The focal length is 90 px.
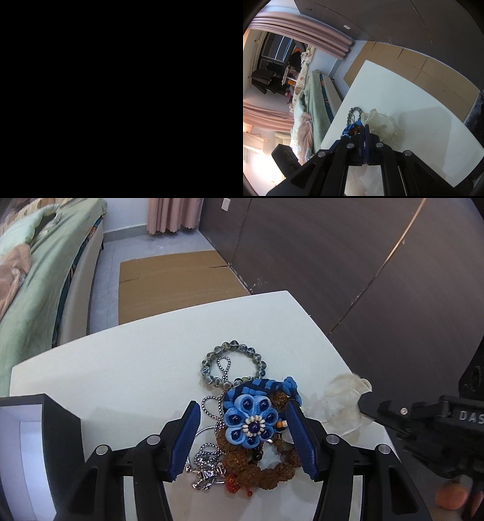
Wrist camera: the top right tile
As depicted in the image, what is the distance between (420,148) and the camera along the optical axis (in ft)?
0.377

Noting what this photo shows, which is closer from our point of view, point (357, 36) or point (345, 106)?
point (345, 106)

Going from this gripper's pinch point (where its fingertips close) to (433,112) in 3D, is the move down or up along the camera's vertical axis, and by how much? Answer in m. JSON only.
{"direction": "up", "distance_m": 0.023}

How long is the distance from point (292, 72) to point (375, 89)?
2.559 m

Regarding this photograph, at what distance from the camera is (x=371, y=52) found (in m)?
1.000

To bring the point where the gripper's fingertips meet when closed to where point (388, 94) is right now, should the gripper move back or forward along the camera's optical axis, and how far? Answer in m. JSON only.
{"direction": "forward", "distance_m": 0.057}

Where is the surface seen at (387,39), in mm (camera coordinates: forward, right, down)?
(723, 236, -626)

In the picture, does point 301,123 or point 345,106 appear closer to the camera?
point 345,106

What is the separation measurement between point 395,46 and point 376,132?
0.909m

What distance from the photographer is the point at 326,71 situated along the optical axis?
1603mm

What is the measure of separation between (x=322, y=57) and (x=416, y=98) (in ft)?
5.622

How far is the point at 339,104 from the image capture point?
0.944 m

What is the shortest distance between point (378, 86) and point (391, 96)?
4.5 centimetres

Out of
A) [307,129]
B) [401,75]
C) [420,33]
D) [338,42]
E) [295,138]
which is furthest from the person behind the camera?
[338,42]

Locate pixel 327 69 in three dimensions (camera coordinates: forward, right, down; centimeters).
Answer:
(157.9, -68.8, -64.9)

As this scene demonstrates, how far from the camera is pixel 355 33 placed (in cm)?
104.1

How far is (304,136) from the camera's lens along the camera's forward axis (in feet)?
1.816

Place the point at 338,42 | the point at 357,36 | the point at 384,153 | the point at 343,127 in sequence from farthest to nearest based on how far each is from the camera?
the point at 338,42
the point at 357,36
the point at 343,127
the point at 384,153

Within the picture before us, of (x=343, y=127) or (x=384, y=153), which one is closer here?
(x=384, y=153)

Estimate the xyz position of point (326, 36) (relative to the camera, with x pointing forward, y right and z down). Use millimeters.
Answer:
(1090, -580, -1052)

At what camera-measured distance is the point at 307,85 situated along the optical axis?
128.9 centimetres

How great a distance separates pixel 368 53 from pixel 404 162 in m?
1.188

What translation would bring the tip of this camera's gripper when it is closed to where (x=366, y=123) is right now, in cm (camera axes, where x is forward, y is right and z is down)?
(0.5, 0.4, -0.6)

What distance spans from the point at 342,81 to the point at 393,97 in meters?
1.283

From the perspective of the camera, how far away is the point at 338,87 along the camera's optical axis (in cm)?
143.4

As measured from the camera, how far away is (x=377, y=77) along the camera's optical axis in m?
0.217

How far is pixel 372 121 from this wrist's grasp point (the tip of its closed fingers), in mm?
18
